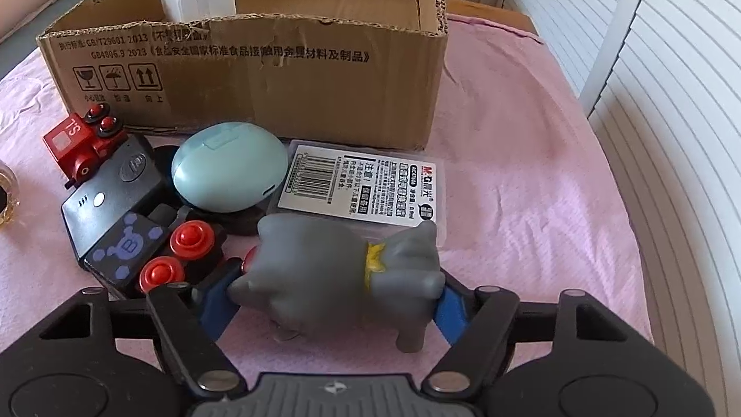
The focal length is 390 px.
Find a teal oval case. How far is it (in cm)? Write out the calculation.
Position in the image: (226, 169)
Edges: (175, 189), (284, 145)
Apparent size = √((284 - 175)² + (189 - 145)²) = 118 px
True size ≈ 5.7 cm
Depth = focal length × true size / apparent size = 390 × 5.7 / 118 = 18.8 cm
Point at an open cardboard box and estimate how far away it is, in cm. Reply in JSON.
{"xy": [264, 68], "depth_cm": 18.9}
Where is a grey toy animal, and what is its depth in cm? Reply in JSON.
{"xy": [348, 268], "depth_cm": 12.0}
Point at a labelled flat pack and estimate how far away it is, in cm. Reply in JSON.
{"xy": [363, 185], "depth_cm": 19.7}
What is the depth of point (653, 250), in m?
0.346
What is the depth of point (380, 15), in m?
0.337
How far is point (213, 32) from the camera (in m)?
0.177
